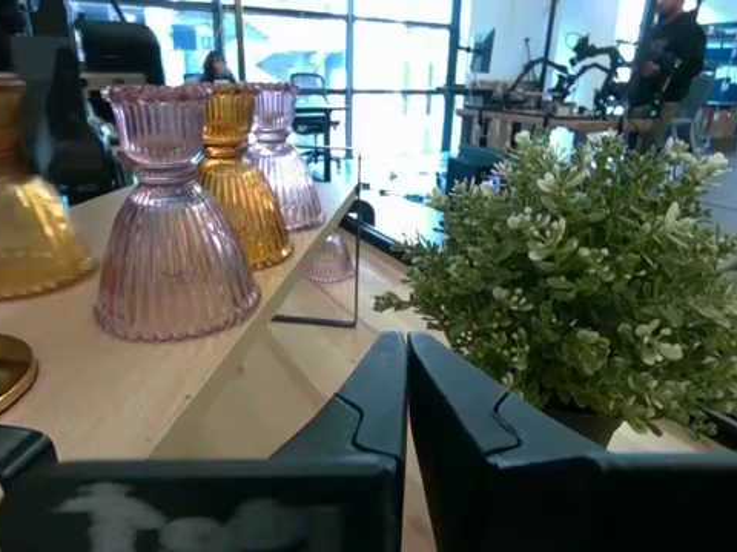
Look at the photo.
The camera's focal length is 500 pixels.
Compute the depth of the spot at [679, 270] in camera coordinates. Report lengths in centimetres. Just the number. 21.7
Say the depth of the spot at [717, 80]. Report lengths in centimetres. Just the number. 396.0
Estimate the real-world distance between the spot at [717, 80] and the spot at [614, 338]. Report lengths in centimetres. Just the number. 487.5
For the spot at [424, 98] and the spot at [558, 434], whose distance to the camera is larger? spot at [424, 98]
Camera distance of the spot at [290, 282], in centimetres? Just the number. 26.5
